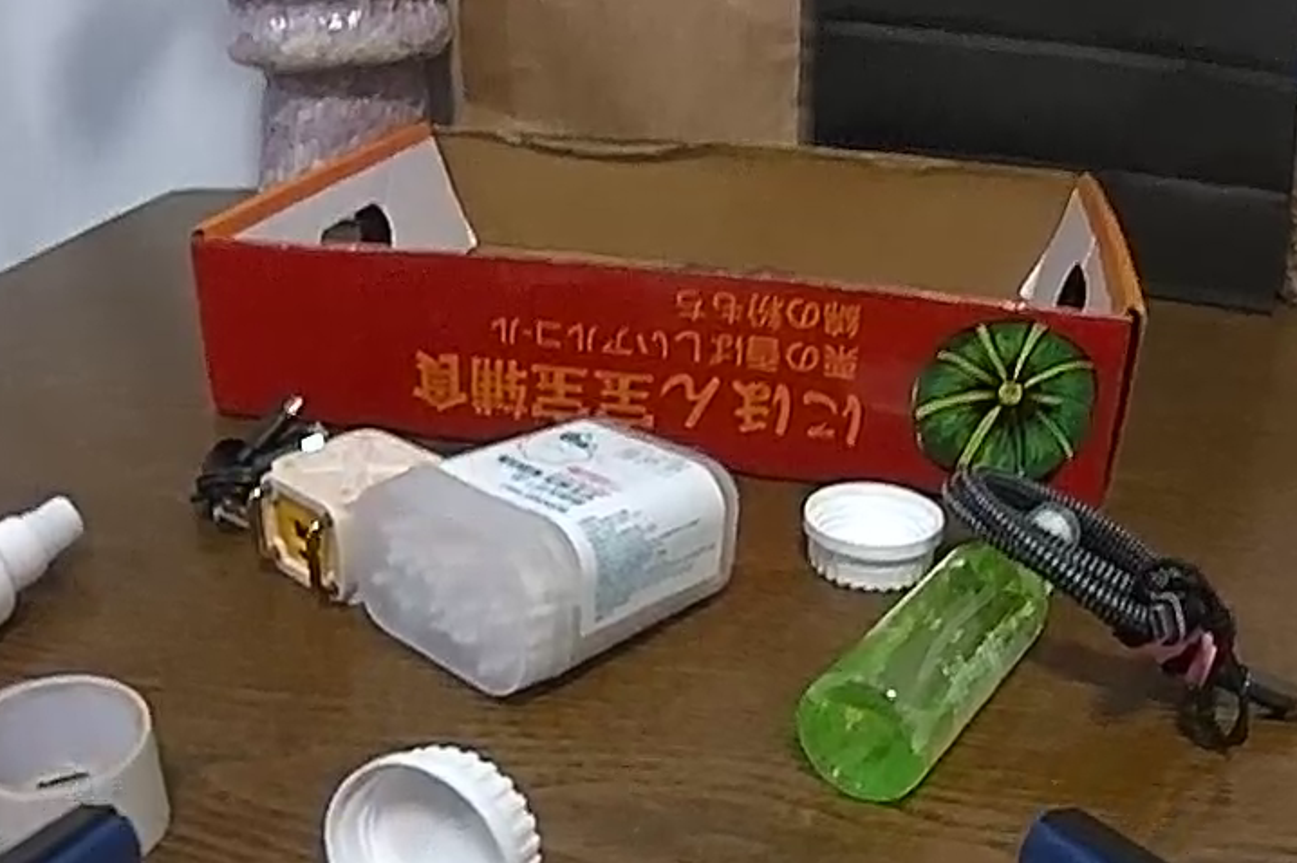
In the camera's frame, with x right, y down, z forward, what is the (x, y, z) position of the green bottle in m?
[0.074, 0.039, 0.292]
